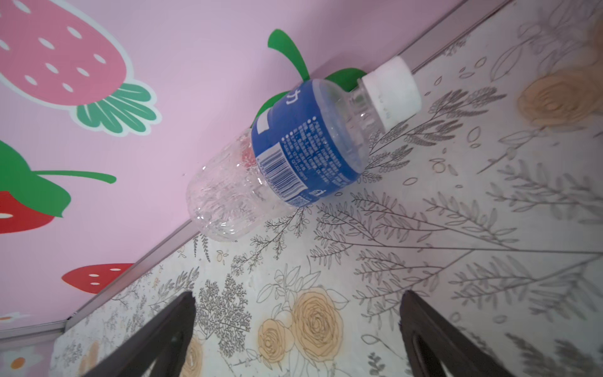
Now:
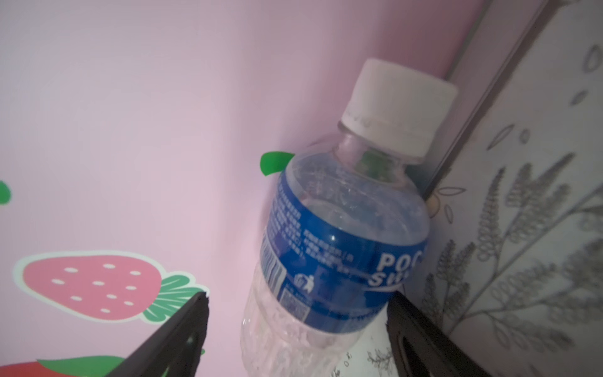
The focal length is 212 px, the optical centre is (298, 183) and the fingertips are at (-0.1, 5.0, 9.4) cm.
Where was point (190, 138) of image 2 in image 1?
out of view
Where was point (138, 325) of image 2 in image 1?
[63, 119]
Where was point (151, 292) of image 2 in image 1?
[103, 89]
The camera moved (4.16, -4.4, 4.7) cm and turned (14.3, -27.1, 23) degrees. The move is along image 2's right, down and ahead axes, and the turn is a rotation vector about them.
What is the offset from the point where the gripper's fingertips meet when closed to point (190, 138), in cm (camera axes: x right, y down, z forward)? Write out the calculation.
Same point in image 1: out of view, so can't triangulate
Depth ≈ 9.4 cm
Right of the camera = (x - centre x) * depth / focal length = (190 - 298) * 9.4 / 212 = -4.8 cm
Down from the camera = (y - centre y) * depth / focal length = (138 - 183) * 9.4 / 212 = -2.0 cm
Offset = (right, down, depth) - fingertips = (-4.8, -2.0, 9.4) - (-0.1, 5.0, 9.4) = (-4.7, -7.0, 0.0) cm
Between the fingers? no
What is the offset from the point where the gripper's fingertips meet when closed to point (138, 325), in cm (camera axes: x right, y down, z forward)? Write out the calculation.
Same point in image 1: (63, 119)
Lens distortion: small, but non-square pixels can throw off triangulation
Depth ≈ 15.2 cm
Right of the camera ≈ -11.5 cm
Down from the camera ≈ 9.6 cm
Offset = (right, down, depth) - fingertips = (-11.5, 9.6, 15.2) - (-0.1, 5.0, 9.4) = (-11.4, 4.6, 5.8) cm
Between the fingers? no
